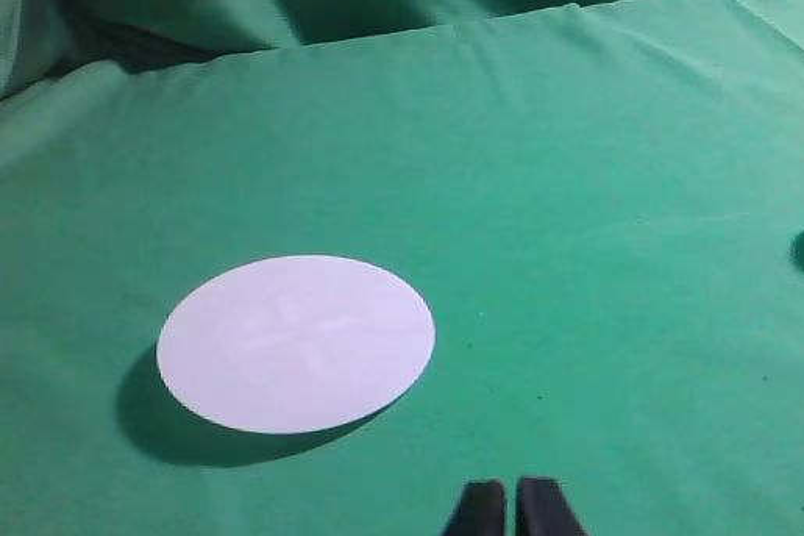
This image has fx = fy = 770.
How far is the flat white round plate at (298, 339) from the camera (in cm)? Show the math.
True span ≈ 11.9 cm
Edges: (156, 344), (433, 344)
Apparent span = 433 - 156 = 277 px
Distance = focal length × true span / apparent span = 770 × 11.9 / 277 = 33.1 cm
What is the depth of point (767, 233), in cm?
39.3
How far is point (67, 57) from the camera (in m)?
0.626
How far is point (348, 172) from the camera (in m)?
0.478
